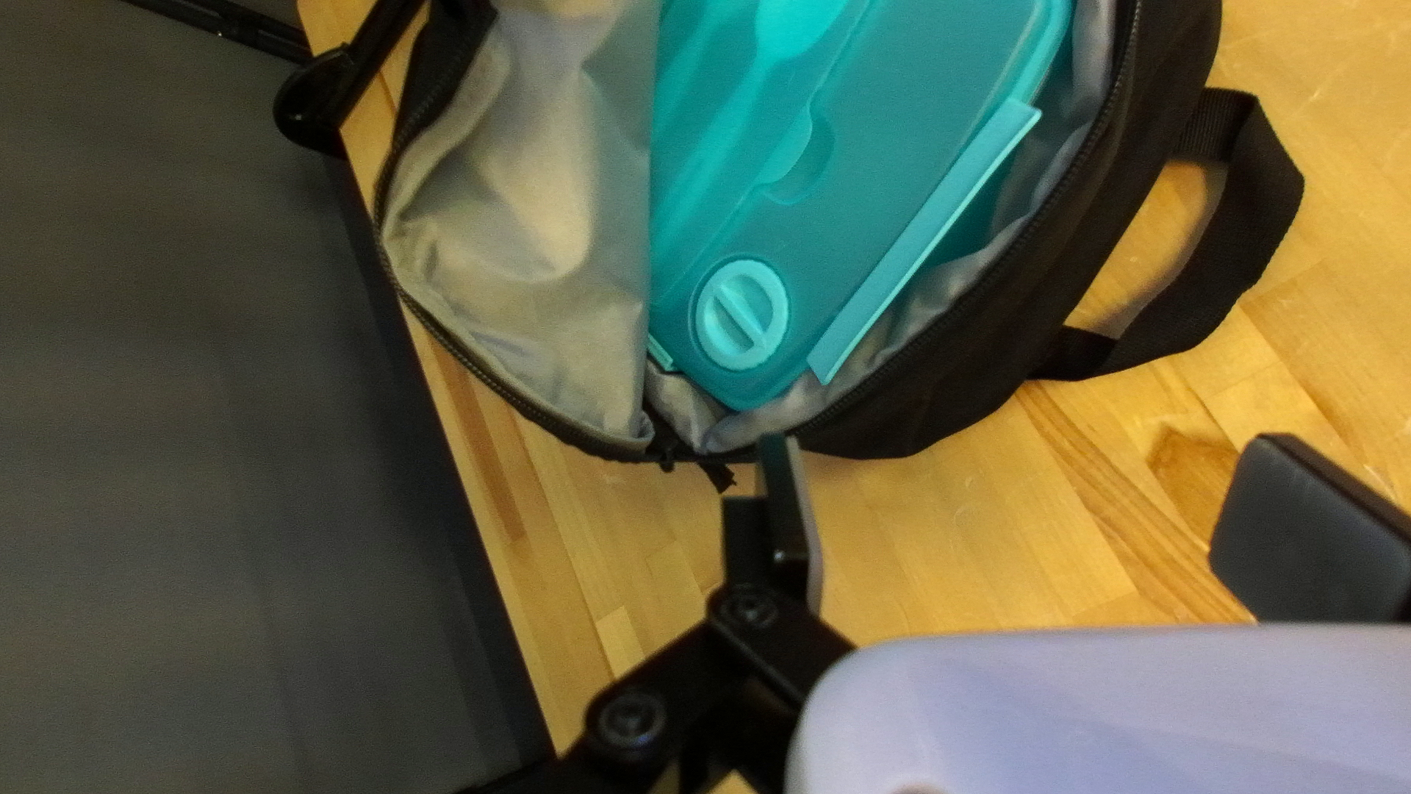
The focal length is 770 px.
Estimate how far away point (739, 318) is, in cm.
29.1
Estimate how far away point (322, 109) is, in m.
0.57
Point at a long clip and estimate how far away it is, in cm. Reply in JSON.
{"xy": [927, 244], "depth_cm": 24.8}
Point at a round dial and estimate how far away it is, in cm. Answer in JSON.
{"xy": [740, 314], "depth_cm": 29.1}
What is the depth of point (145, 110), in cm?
62.0
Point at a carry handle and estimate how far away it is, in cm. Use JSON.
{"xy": [1242, 220], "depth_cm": 27.6}
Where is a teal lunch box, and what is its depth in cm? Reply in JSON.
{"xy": [913, 147], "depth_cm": 25.7}
